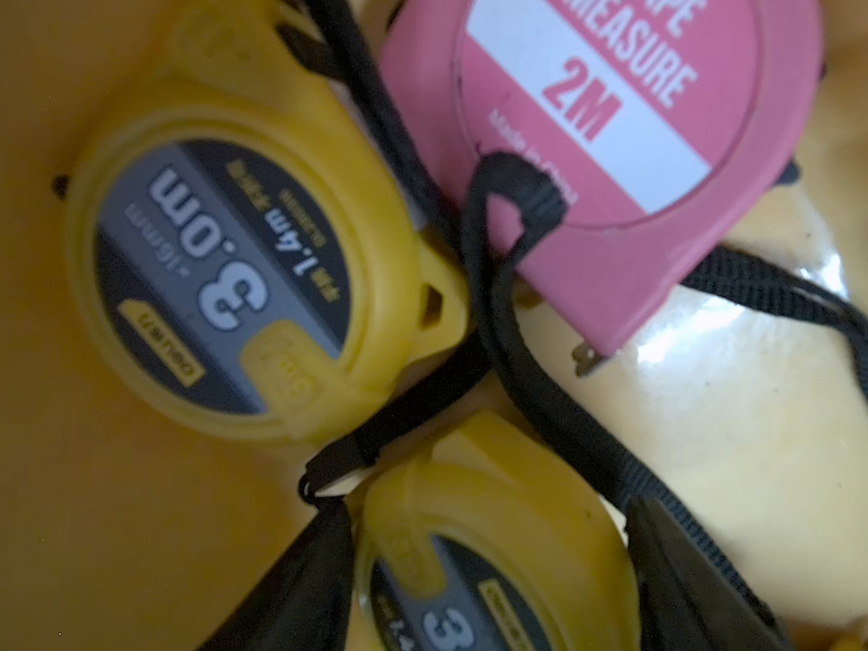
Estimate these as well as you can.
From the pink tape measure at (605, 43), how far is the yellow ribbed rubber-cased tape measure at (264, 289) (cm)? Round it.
About 6 cm apart.

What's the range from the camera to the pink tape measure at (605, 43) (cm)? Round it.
6 cm, roughly.

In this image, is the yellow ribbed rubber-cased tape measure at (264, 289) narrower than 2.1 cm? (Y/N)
N

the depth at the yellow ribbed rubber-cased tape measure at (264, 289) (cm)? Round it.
Looks like 6 cm.

